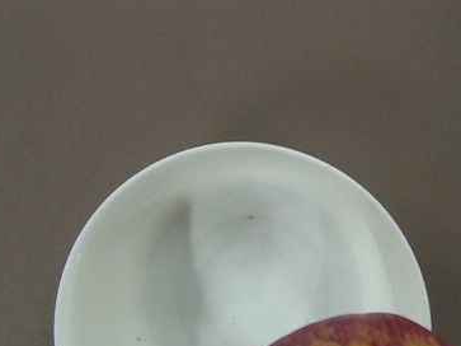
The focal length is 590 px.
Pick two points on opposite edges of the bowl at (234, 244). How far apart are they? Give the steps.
Actual size ≈ 11.6 cm
Edge pixels: (54, 342), (382, 207)
Size in the image = √((382 − 54)² + (342 − 207)²) = 355 px
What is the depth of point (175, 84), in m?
0.23
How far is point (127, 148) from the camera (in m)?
0.23
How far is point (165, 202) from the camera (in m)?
0.22
